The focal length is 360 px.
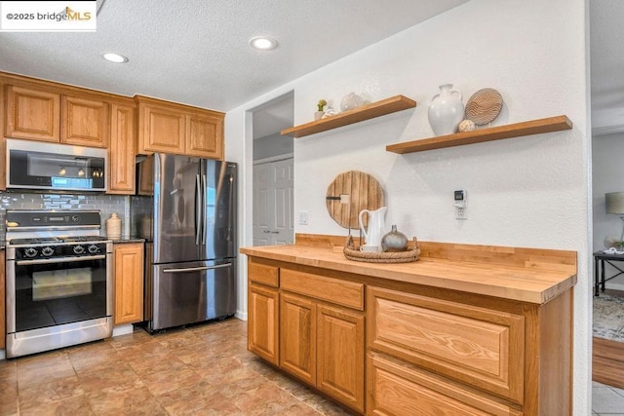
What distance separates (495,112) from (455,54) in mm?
467

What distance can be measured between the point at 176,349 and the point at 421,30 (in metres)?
3.07

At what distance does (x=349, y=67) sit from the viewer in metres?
2.71

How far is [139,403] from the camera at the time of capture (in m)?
2.16

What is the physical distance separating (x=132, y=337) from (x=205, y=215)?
4.30ft

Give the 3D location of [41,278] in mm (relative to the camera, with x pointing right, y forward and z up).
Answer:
(-2210, 2908, -573)

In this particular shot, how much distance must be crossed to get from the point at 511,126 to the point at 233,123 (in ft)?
10.0

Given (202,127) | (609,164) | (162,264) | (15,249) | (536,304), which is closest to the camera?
(536,304)

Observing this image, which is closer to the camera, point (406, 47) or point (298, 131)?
point (406, 47)

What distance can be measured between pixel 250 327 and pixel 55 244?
179cm

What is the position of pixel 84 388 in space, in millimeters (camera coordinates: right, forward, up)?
(-1503, 2350, -1190)

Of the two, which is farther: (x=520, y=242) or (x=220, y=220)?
(x=220, y=220)

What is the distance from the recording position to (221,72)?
118 inches

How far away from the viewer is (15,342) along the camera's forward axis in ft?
9.20

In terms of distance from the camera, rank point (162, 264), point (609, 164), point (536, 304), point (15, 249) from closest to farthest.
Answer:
point (536, 304)
point (15, 249)
point (162, 264)
point (609, 164)

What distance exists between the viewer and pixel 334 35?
7.88 feet

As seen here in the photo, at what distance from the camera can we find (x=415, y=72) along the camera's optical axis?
2285mm

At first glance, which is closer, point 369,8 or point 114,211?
point 369,8

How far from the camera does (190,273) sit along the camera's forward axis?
11.6 ft

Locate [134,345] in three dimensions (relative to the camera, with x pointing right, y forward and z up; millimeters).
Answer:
(-1560, 3121, -1205)

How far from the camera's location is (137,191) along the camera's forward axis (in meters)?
3.63

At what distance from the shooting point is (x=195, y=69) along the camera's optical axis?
2.93 metres

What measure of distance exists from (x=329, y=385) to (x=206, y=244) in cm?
207
